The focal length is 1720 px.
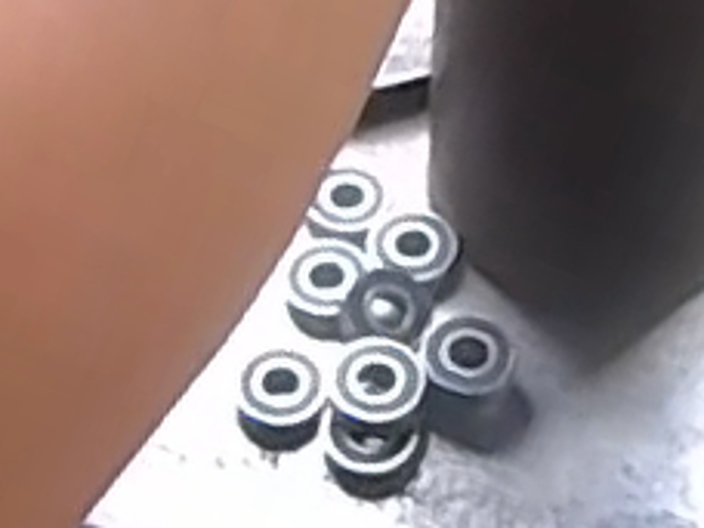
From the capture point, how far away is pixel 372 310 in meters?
0.645

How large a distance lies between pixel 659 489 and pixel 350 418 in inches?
4.36

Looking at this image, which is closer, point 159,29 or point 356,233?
point 159,29

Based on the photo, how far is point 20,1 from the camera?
26.1 centimetres

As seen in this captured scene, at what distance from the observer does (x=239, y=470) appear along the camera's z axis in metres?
0.619

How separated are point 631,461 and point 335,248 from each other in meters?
0.138

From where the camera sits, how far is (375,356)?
0.619 m

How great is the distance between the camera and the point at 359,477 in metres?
0.610

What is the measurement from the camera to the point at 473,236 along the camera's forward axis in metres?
0.668

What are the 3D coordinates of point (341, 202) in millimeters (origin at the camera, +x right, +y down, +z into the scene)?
(-4, -24, 674)

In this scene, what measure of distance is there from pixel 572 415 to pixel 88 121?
1.291 ft

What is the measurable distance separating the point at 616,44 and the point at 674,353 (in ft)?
0.413

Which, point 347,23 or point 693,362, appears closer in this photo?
point 347,23

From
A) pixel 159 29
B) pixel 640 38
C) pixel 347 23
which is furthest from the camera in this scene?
pixel 640 38

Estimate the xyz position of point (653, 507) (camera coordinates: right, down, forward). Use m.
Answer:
(0.104, 0.084, 0.604)

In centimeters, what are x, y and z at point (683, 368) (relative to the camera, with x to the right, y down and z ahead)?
(12.3, 3.9, 64.3)

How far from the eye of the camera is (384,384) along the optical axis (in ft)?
2.020

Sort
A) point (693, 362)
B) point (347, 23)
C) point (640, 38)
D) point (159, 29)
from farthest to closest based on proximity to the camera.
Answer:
point (693, 362) → point (640, 38) → point (347, 23) → point (159, 29)

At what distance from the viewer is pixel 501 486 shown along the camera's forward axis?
60.9 cm

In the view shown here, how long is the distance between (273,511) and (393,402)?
5.7 cm

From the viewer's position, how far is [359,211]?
673mm

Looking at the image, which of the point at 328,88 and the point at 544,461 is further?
the point at 544,461
